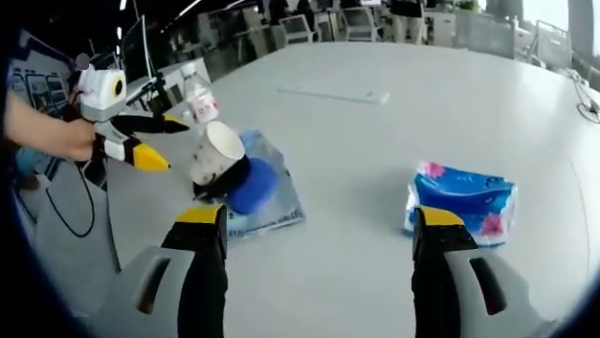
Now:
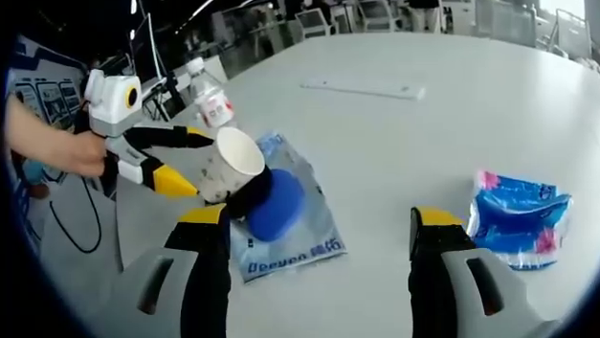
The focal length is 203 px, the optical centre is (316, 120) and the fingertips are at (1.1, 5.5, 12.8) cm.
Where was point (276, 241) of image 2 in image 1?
[252, 214]
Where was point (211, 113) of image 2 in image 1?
[199, 110]
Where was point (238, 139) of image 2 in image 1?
[224, 131]
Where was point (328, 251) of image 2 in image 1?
[292, 219]
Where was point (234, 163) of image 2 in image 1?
[221, 149]
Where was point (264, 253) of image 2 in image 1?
[242, 223]
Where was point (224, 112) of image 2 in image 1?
[211, 110]
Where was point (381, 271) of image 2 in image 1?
[336, 237]
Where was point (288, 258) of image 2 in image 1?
[261, 225]
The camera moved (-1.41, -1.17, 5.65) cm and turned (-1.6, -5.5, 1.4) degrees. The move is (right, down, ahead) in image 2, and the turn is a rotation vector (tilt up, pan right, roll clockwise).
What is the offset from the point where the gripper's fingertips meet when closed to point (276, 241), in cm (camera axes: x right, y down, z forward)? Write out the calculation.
Same point in image 1: (252, 214)
Lens distortion: too large to triangulate
Depth by eye ~ 18.1 cm
Right of the camera ~ -4.2 cm
Down from the camera ~ 12.7 cm
Offset = (right, down, depth) - fingertips = (-4.2, 12.7, 18.1) - (1.1, 5.5, 12.8) = (-5.3, 7.2, 5.3) cm
Would closing now pinch that exact spot? no
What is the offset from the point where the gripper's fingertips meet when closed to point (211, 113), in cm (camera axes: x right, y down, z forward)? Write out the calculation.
Same point in image 1: (199, 110)
Lens distortion: too large to triangulate
Depth by eye ~ 29.5 cm
Right of the camera ~ -17.0 cm
Down from the camera ~ -1.1 cm
Offset = (right, down, depth) - fingertips = (-17.0, -1.1, 29.5) - (1.1, 5.5, 12.8) = (-18.1, -6.6, 16.7) cm
Would closing now pinch that exact spot? no
